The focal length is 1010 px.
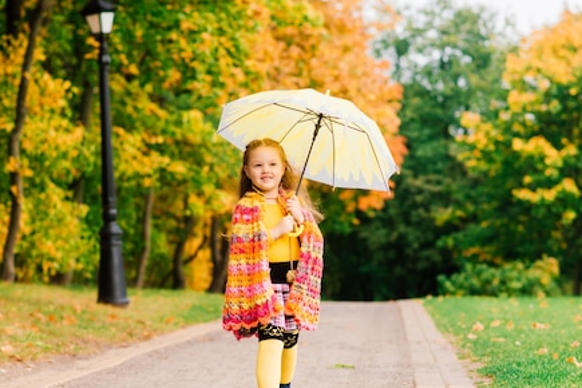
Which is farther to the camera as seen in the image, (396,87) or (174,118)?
(396,87)

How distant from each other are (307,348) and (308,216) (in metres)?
5.06

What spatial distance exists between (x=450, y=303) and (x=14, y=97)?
9.36 meters

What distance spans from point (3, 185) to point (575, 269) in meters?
20.8

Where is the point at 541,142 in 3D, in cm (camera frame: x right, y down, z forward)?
(745, -153, 3015)

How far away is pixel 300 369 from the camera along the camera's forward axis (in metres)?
9.17

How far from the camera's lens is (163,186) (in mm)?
26623

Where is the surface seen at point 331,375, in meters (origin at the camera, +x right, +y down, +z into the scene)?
(0.35, 1.59, 8.81)

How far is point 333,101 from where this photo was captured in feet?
21.5

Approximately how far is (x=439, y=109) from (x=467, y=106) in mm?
1251

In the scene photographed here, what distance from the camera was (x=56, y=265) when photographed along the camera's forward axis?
60.6 feet

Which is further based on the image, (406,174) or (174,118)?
(406,174)

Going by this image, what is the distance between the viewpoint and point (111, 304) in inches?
591

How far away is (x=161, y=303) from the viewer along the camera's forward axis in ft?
57.7

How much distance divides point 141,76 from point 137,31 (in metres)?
1.20

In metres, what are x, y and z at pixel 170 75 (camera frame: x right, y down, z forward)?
(-2.26, -2.22, 18.96)

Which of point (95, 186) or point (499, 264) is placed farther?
point (499, 264)

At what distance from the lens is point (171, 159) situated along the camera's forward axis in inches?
929

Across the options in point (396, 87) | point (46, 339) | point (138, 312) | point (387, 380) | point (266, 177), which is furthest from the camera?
point (396, 87)

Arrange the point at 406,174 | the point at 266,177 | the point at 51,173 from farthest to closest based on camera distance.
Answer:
the point at 406,174 > the point at 51,173 > the point at 266,177

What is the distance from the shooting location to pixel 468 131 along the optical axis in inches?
1720

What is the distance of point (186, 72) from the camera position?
17914 mm

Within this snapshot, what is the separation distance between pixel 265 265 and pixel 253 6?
1159 centimetres
